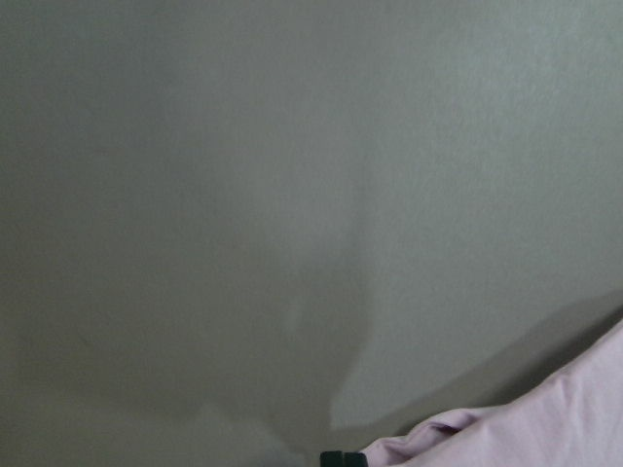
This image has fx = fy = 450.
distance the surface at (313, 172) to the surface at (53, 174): 9.2 centimeters
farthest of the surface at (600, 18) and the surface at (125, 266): the surface at (600, 18)
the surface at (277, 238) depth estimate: 16.8 centimeters
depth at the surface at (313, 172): 17.1 centimeters
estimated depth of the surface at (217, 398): 16.9 centimeters
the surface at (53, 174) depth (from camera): 15.8 centimeters
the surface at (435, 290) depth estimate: 18.3 centimeters
